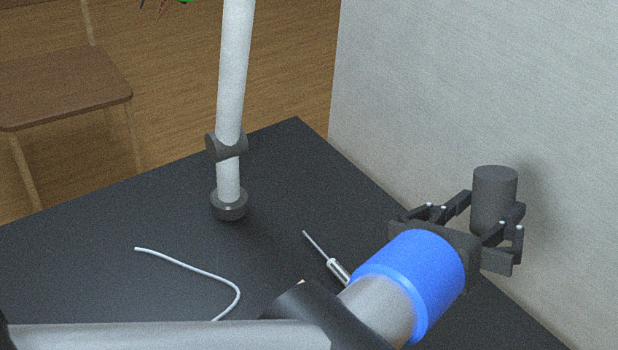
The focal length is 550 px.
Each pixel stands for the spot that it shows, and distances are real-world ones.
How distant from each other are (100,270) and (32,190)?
3.935ft

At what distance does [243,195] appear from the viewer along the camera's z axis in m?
1.008

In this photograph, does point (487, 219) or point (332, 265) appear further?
point (332, 265)

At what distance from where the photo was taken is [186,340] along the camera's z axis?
25.3 centimetres

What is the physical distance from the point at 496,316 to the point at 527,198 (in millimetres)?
210

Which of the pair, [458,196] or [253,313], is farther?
[253,313]

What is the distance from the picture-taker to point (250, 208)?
103.4 centimetres

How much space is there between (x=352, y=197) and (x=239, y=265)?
269 millimetres

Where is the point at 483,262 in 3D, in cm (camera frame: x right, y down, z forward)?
(14.1, 7.0, 44.9)

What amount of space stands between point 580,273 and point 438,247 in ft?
2.052

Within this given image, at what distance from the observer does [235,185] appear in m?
0.972

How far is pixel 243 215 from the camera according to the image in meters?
1.013

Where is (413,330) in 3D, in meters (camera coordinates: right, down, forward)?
(0.072, 0.106, 0.379)

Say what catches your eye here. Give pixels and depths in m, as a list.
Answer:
- cylinder (491, 196): 0.520 m
- screwdriver (331, 264): 0.921 m

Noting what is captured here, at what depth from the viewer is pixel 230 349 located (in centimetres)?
26.5

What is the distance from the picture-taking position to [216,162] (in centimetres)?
92.0

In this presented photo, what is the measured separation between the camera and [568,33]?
0.787 meters
